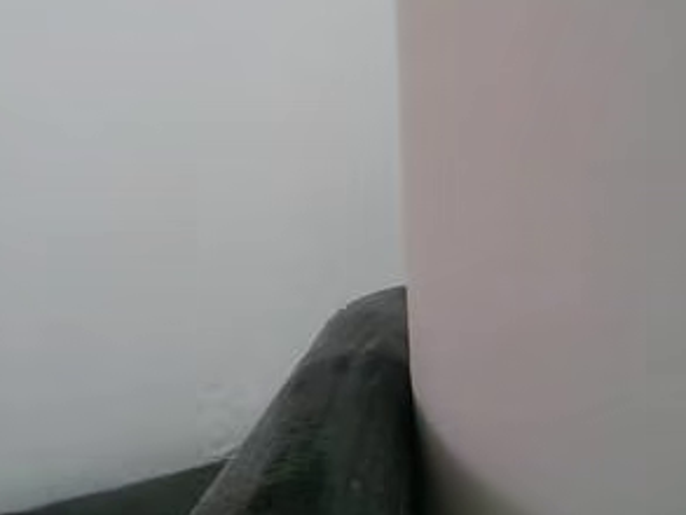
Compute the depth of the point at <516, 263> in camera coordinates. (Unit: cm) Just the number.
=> 5.9
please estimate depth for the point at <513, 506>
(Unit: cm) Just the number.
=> 6.6
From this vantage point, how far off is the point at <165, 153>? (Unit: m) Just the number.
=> 0.497
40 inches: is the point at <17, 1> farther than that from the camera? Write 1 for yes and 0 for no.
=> 0
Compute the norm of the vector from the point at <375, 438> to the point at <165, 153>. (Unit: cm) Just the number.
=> 44.4
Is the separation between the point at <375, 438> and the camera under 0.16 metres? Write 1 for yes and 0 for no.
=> 1
